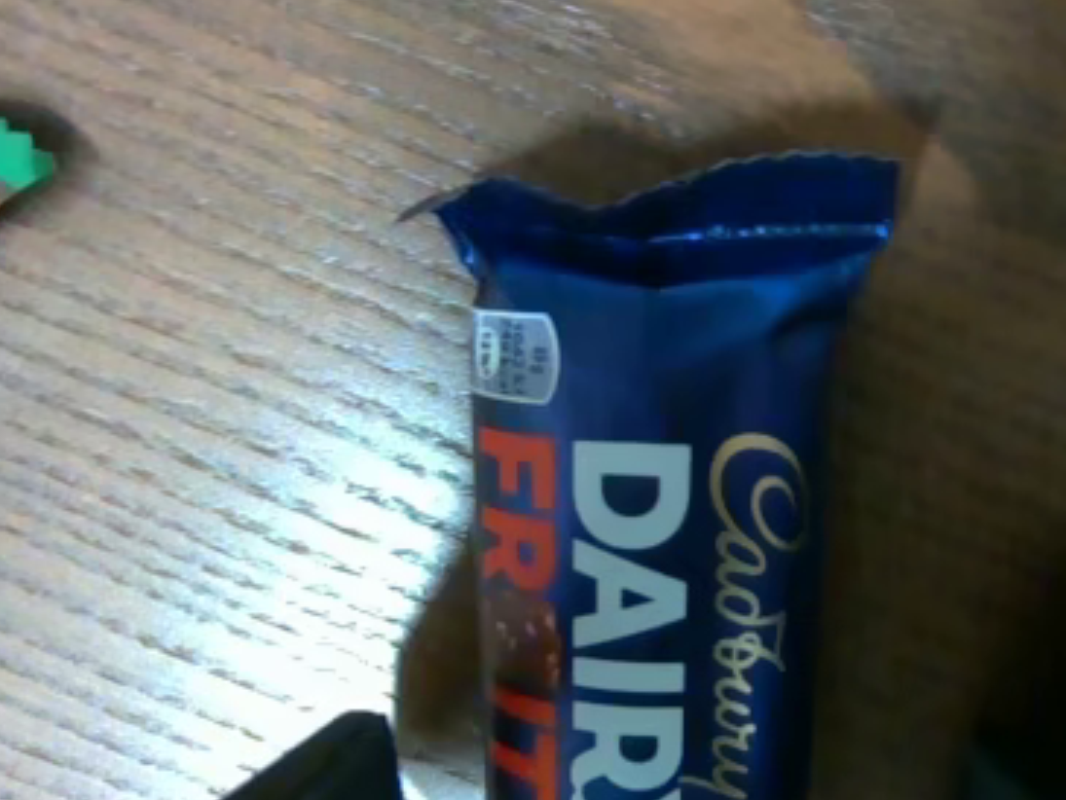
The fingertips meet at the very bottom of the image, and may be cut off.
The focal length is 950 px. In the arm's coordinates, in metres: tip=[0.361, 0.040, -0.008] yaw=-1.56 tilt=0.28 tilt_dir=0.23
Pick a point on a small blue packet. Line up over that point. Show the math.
Small blue packet: at (664, 299)
Spot straight below the gripper: (657, 762)
Error right in the image: about 0.002 m
Error up in the image: about 0.047 m
Image right, in the arm's axes = (cos(yaw), sin(yaw)) = (cos(-1.56), sin(-1.56)) = (0.011, -1.000)
Image up, in the arm's axes = (-sin(yaw), cos(yaw)) = (1.000, 0.011)
Move = error right * image right + error up * image up = 0.002 * (0.011, -1.000) + 0.047 * (1.000, 0.011) = (0.047, -0.001) m
New position = tip + move = (0.361, 0.040) + (0.047, -0.001) = (0.408, 0.039) m
Distance to move = sqrt(0.047^2 + (-0.001)^2) = 0.047 m
Already lined up (within 0.02 m)? 0.047 >= 0.02, so no
